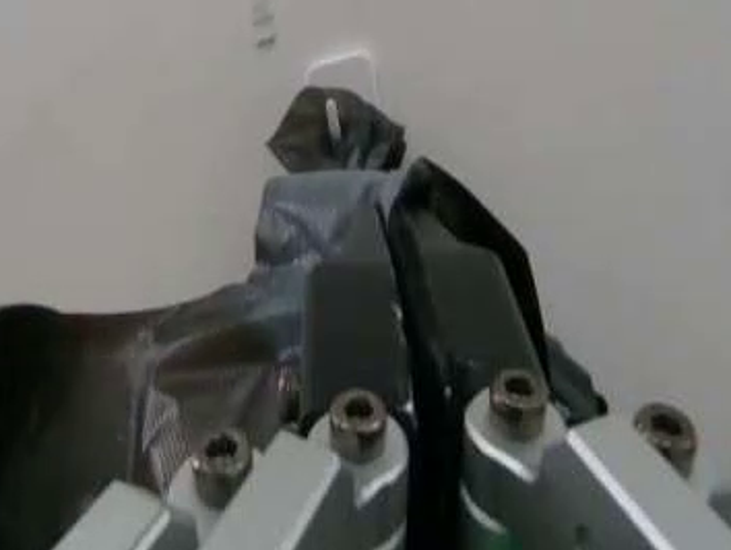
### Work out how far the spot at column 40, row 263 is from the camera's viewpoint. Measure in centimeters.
56.3cm

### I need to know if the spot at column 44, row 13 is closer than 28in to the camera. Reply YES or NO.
YES

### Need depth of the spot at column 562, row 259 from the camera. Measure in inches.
18.2in

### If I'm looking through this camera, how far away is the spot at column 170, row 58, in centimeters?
51.9cm

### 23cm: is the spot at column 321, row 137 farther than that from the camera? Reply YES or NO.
YES

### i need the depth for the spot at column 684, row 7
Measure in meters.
0.434m

